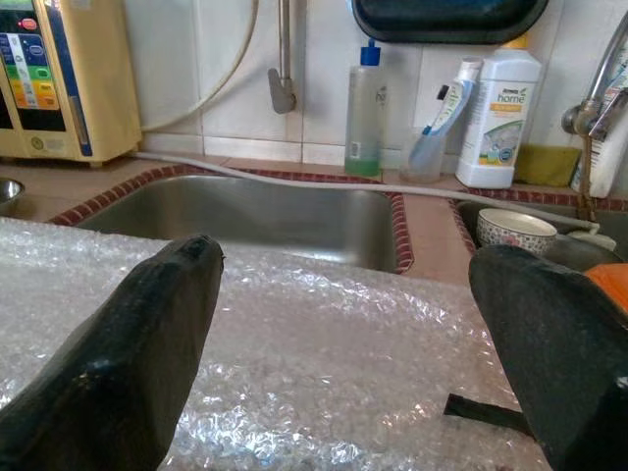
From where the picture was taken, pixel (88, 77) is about 57.3 cm away.
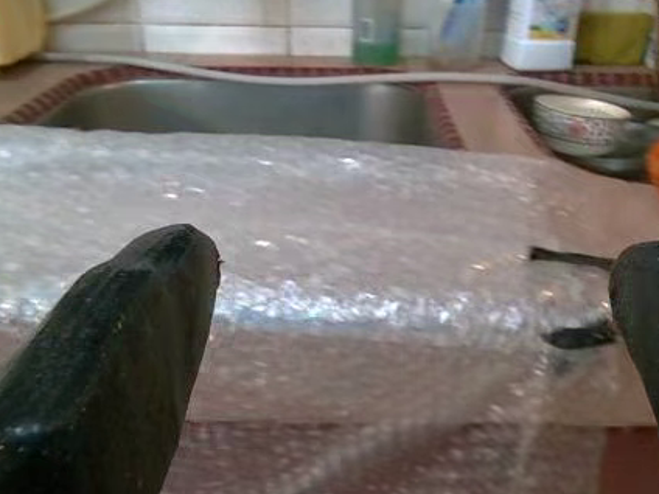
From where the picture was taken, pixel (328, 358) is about 31.1 cm away.
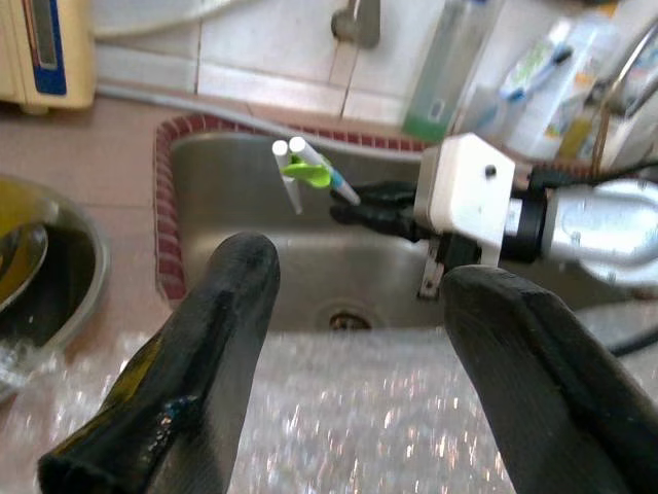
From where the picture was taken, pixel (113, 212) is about 25.2 cm away.
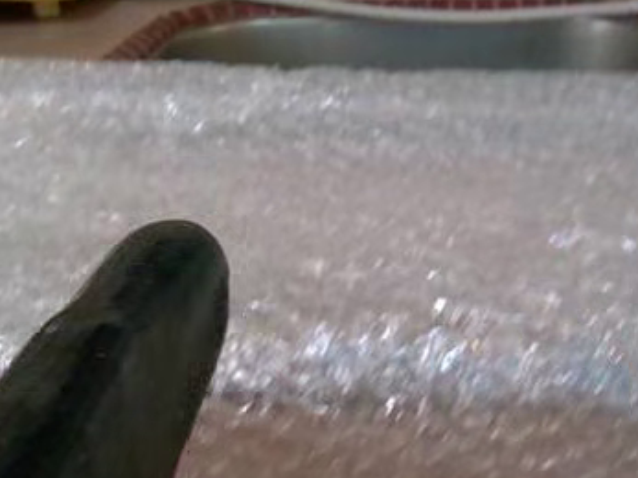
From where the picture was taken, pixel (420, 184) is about 24.2 cm away.
